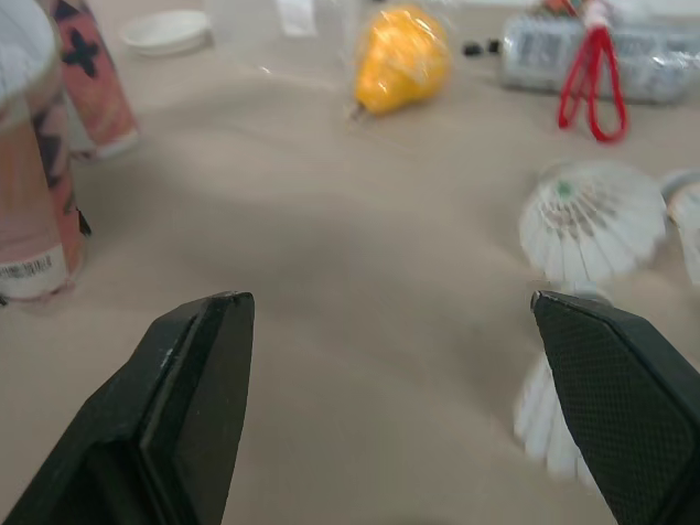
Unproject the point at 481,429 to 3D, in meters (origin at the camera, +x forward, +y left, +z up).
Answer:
(0.167, -0.051, -0.065)

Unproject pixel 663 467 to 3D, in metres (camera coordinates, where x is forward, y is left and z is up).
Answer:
(0.060, -0.044, -0.029)

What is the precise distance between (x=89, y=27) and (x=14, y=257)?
181 millimetres

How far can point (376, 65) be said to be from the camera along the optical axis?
1.108ft

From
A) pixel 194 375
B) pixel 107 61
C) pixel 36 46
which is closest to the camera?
pixel 194 375

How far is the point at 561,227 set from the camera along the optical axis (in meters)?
0.233

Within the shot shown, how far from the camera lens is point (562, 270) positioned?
223 millimetres

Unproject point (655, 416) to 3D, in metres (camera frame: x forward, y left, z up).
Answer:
(0.062, -0.044, -0.022)

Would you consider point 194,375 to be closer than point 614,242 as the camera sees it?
Yes

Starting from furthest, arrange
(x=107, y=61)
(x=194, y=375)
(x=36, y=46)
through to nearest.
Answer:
(x=107, y=61), (x=36, y=46), (x=194, y=375)

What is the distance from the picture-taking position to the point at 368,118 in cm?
37.0

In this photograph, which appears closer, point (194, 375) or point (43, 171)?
point (194, 375)

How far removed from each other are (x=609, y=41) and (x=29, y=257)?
15.68 inches

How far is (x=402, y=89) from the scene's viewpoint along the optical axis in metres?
0.344

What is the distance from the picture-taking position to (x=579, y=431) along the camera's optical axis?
0.082 meters

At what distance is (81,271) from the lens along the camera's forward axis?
0.249 m

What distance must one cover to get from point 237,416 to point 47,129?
0.680 feet

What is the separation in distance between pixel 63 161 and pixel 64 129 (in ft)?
0.056

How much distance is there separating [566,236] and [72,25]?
34.7 centimetres

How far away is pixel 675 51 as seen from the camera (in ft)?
1.043

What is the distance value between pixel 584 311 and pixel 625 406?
1.9 cm

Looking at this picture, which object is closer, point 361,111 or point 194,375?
point 194,375

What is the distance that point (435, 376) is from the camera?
0.602 ft
